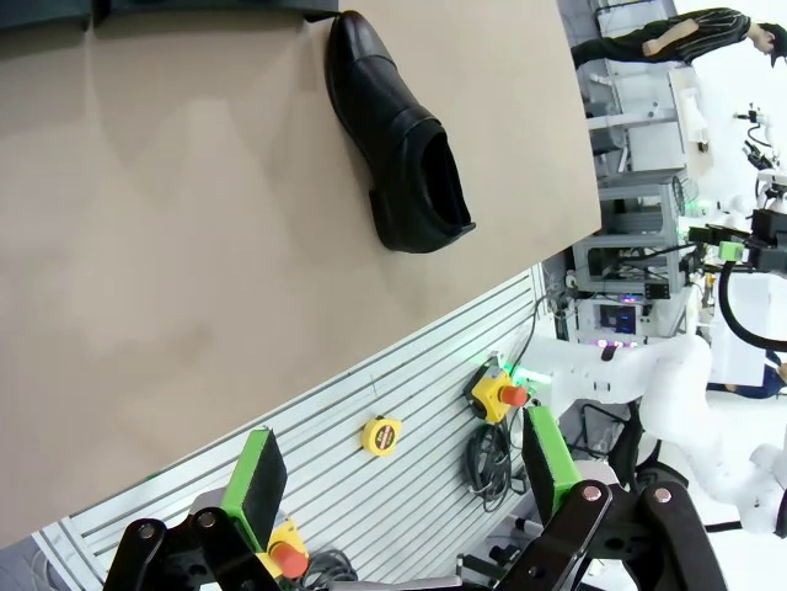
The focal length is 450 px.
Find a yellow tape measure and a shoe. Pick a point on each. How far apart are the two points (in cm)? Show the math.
Yellow tape measure: at (383, 435), depth ≈ 66.3 cm
Shoe: at (399, 137), depth ≈ 40.3 cm
Offset in the image plane ≈ 35.8 cm
Depth offset = 66.3 − 40.3 = 26.0 cm
Total distance = √(offset in the image plane² + depth offset²) = √(35.8² + 26.0²) = 44.2 cm
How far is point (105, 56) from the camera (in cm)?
27.5
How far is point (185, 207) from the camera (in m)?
0.343
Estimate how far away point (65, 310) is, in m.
0.279
